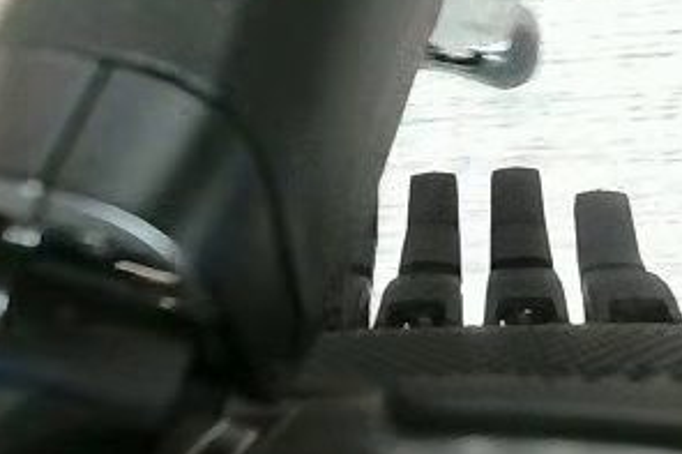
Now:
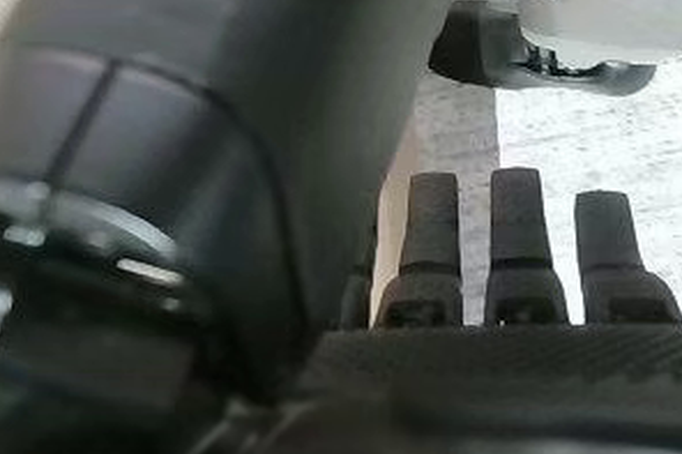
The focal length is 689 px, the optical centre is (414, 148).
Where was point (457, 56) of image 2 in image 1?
hidden
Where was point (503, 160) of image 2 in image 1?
hidden
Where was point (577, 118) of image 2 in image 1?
[457, 106]
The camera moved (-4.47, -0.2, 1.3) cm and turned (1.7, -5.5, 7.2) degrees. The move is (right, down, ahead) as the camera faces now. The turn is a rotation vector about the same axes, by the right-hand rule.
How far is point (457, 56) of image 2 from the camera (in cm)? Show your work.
Match in image 1: hidden, so can't triangulate
Depth ≈ 57.1 cm
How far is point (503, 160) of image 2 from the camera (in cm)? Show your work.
Match in image 1: hidden, so can't triangulate
Depth ≈ 58.3 cm
